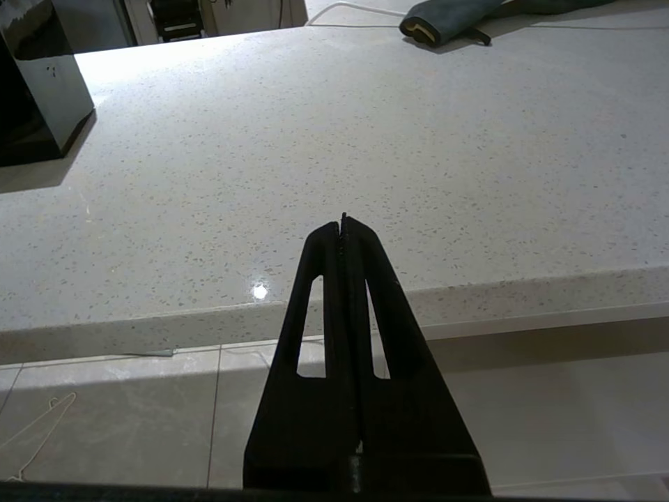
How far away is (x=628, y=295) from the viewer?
312mm

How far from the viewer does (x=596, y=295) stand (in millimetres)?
310

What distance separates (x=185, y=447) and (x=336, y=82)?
36.51 inches

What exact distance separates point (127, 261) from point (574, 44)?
0.585 m

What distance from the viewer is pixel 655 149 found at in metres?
0.398

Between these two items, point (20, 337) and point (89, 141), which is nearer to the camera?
point (20, 337)

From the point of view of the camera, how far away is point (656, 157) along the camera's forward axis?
39.0 centimetres

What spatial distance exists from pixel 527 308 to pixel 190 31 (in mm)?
1442

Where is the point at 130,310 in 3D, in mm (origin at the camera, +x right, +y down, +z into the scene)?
(-135, 39, 289)

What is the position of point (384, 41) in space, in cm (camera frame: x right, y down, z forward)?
(6.9, -29.4, 63.2)

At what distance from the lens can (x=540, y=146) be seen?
1.350 ft

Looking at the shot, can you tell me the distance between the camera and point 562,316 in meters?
0.318

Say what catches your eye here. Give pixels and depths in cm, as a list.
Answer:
- counter [414, 173]: 39.1 cm

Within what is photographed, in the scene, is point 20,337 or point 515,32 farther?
point 515,32

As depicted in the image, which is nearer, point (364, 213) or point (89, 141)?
point (364, 213)

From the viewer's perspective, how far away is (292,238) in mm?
336

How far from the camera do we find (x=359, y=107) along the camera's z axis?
489mm

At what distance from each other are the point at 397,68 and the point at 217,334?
0.416m
